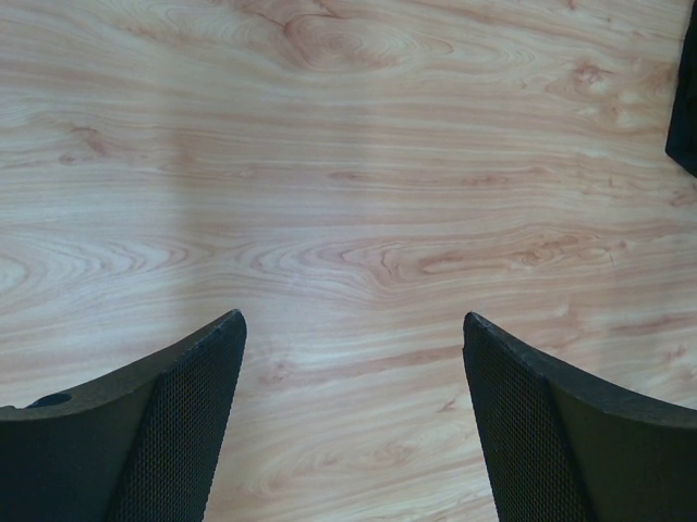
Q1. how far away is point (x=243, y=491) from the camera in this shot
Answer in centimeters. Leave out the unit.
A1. 37.8

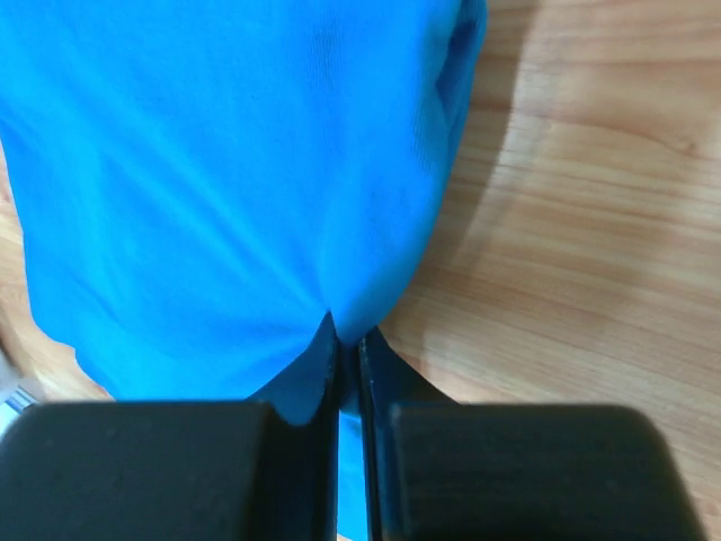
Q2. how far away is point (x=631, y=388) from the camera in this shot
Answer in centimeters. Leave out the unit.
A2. 11.0

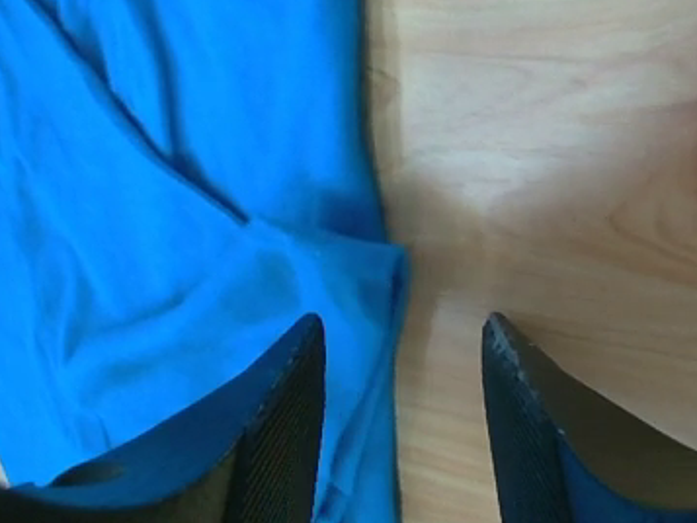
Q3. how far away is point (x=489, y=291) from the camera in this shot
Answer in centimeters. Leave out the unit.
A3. 14.7

